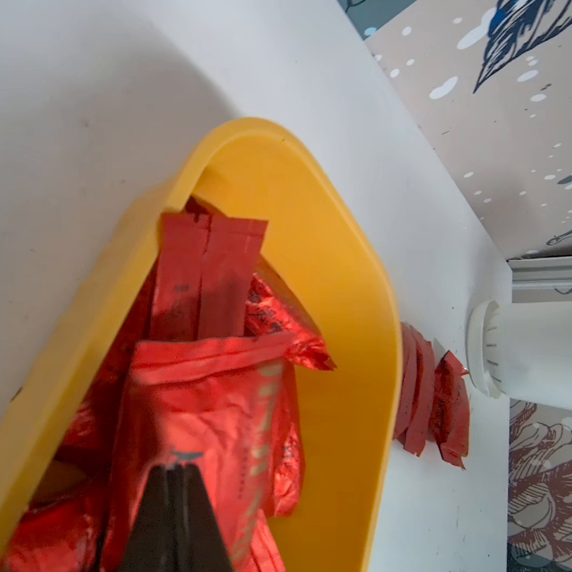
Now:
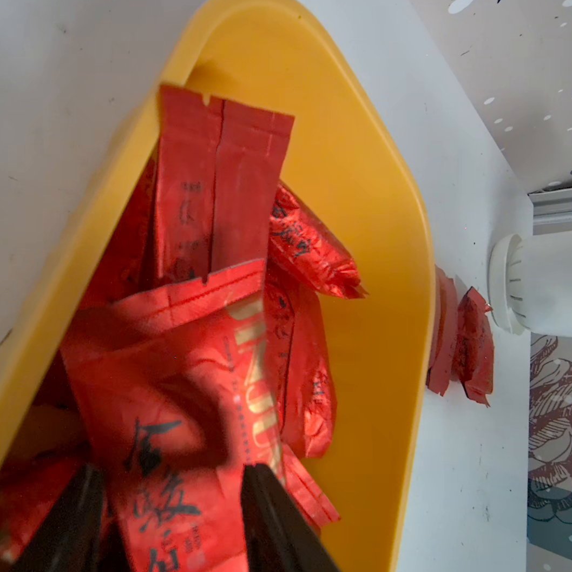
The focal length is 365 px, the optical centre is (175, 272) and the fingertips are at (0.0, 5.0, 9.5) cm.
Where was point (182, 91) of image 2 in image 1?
[179, 215]
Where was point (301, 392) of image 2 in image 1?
[272, 455]
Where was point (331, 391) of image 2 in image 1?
[301, 455]
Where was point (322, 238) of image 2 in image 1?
[293, 320]
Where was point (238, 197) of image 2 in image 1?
[221, 293]
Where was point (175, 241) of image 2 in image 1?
[167, 332]
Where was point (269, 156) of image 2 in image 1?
[246, 253]
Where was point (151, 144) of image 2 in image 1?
[155, 257]
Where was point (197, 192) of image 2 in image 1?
[187, 291]
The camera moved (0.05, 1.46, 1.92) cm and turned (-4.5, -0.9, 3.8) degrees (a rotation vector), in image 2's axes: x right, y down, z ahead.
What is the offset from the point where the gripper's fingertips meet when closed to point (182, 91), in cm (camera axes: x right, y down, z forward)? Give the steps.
Same point in image 1: (179, 215)
Lens distortion: small
Corrected for the turn = (179, 215) rotated by (4.5, 0.9, -3.8) degrees = (180, 185)
Shift in y = 185 - 91 = 94 px
Pixels from centre = 185 - 272 = -87 px
Depth = (focal length · move down - pixels from centre · move ahead) / shift = (365 · 1.46 - (-87) · 1.92) / 94 = (532.9 - (-167.04)) / 94 = 699.94 / 94 = 7.4 cm
Right of the camera ≈ 0.1 cm
Down from the camera ≈ -3.5 cm
Offset = (right, down, depth) - fingertips = (0.1, -3.5, 7.4) - (0.0, 5.0, 9.5) = (0.1, -8.5, -2.1) cm
Would the fingertips close on that exact spot? no
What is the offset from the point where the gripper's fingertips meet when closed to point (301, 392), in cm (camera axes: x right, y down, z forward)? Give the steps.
Same point in image 1: (272, 455)
Lens distortion: small, but non-square pixels can throw off triangulation
Depth ≈ 15.4 cm
Right of the camera ≈ 5.3 cm
Down from the camera ≈ 4.8 cm
Offset = (right, down, depth) - fingertips = (5.3, 4.8, 15.4) - (0.0, 5.0, 9.5) = (5.3, -0.2, 5.9) cm
Would the fingertips close on that exact spot? no
